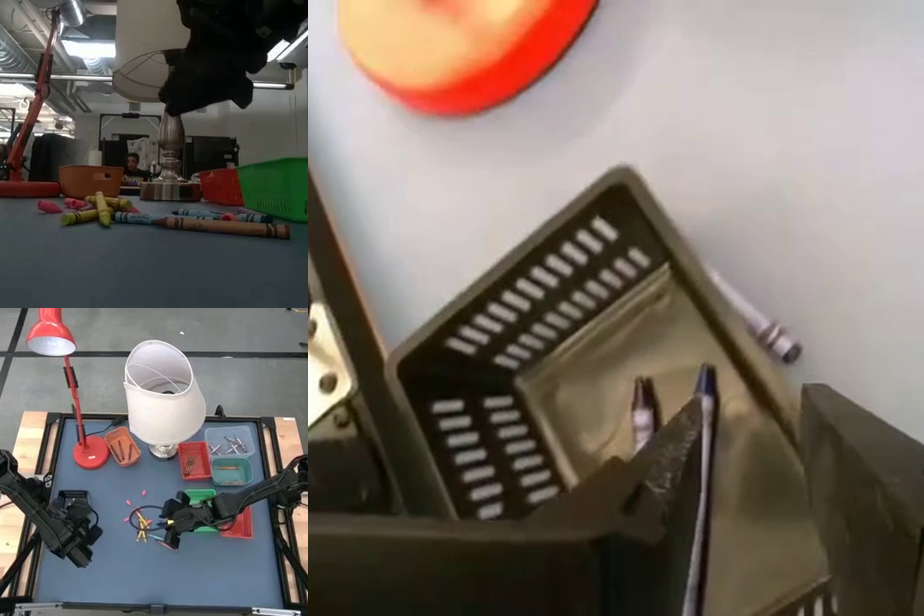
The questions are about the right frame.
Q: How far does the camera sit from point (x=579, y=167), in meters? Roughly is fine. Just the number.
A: 0.26
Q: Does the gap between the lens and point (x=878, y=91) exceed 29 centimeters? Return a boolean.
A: false
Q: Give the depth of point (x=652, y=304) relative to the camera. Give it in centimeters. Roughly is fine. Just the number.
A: 22
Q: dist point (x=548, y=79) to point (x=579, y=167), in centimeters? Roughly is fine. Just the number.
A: 5
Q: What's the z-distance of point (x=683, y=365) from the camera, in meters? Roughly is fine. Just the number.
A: 0.21
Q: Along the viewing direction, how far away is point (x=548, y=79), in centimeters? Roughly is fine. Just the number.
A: 27
